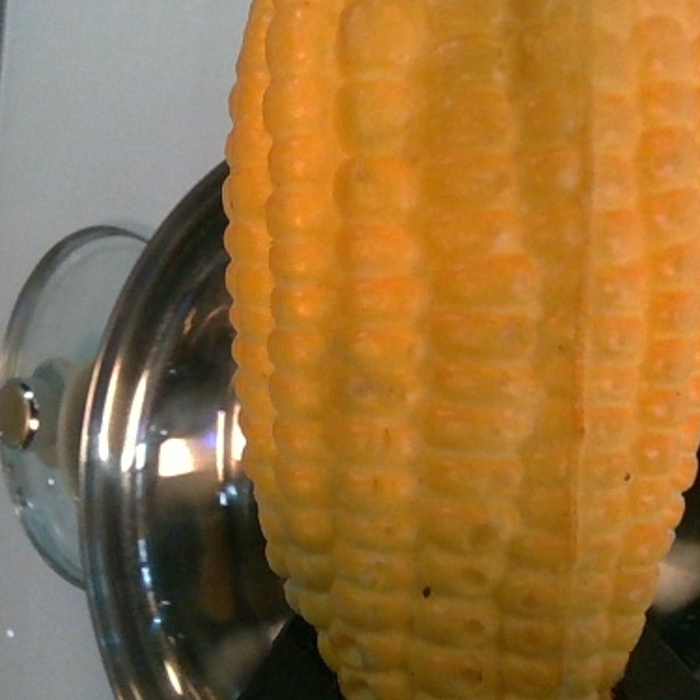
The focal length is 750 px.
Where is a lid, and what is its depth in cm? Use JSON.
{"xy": [70, 290], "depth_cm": 49.6}
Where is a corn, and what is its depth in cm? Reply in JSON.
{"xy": [476, 140], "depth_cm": 6.1}
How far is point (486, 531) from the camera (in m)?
0.063
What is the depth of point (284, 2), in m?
0.066
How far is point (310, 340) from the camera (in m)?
0.065
